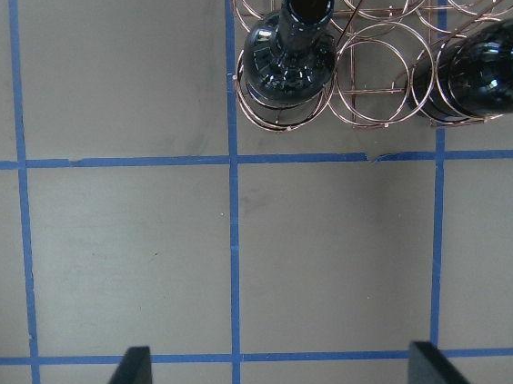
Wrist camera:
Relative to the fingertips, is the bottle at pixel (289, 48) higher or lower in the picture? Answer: In the picture, the bottle at pixel (289, 48) appears higher than the fingertips.
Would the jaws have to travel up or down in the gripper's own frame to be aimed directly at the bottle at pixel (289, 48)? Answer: In the end effector's frame, pointing straight at the bottle at pixel (289, 48) requires the gripper to move up.
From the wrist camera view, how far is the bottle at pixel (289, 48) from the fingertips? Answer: The fingertips are 0.194 meters from the bottle at pixel (289, 48).
